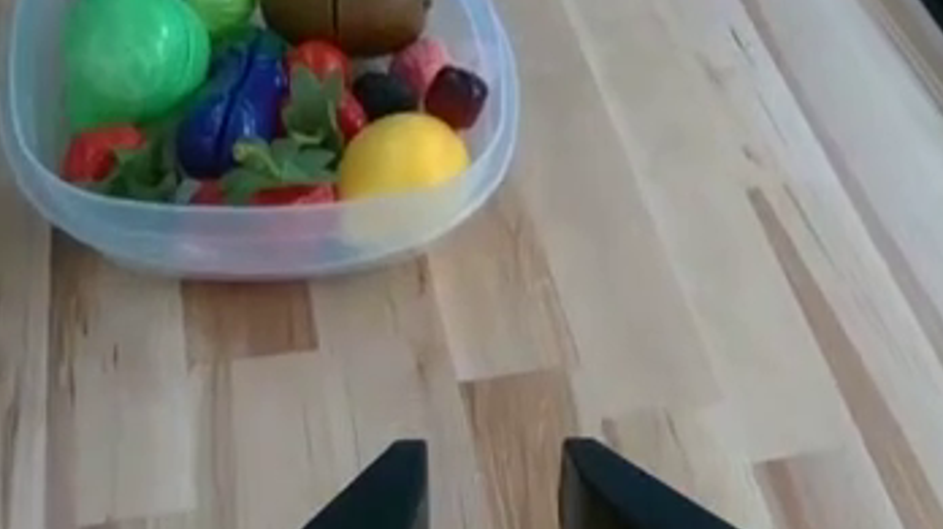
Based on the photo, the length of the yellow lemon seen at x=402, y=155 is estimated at 4.1 centimeters.
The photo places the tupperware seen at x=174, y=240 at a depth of 25.8 centimeters.
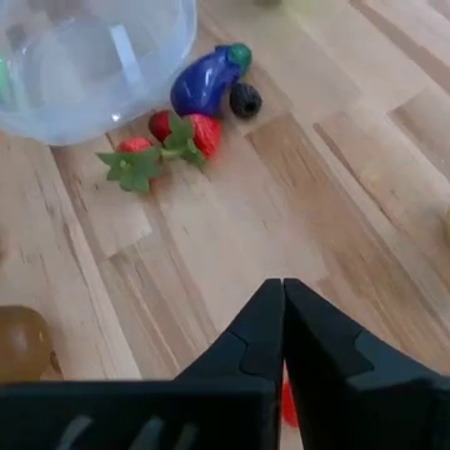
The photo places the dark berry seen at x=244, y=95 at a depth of 28.8 centimeters.
